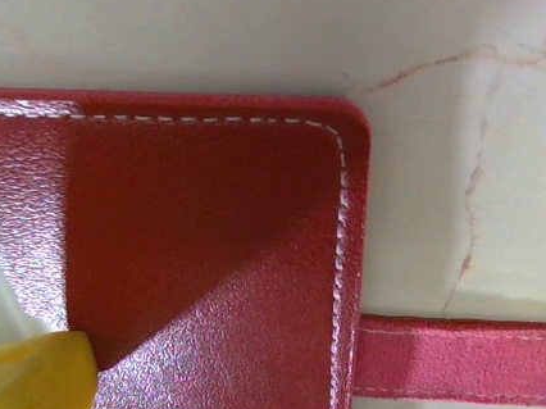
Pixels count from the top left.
The range from the camera to the strap at [476, 364] is 9 centimeters.
The range from the camera to the stitched holder at [206, 254] is 8 centimeters.
The range from the camera to the surface at [326, 7] is 6 centimeters.
The range from the camera to the surface at [212, 122] is 7 centimeters.
The range from the camera to the surface at [431, 339] is 9 centimeters.
The range from the camera to the surface at [472, 131] is 7 centimeters.
From the look of it, the surface at [53, 204] is 8 centimeters from the camera.
